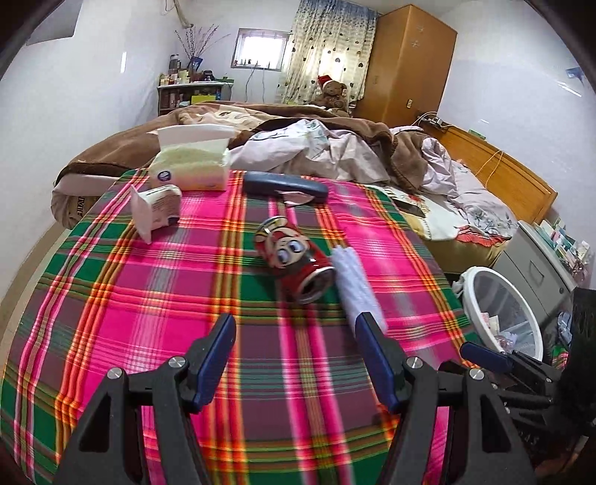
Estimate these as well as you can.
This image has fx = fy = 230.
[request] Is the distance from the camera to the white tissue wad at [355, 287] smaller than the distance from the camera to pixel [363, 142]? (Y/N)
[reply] Y.
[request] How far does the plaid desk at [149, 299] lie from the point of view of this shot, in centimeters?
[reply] 19.1
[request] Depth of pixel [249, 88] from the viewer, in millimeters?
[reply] 1999
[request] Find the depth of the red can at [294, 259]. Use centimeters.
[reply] 20.7
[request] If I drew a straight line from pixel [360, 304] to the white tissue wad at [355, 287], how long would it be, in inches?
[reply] 0.9
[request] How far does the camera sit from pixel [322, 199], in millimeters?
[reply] 375
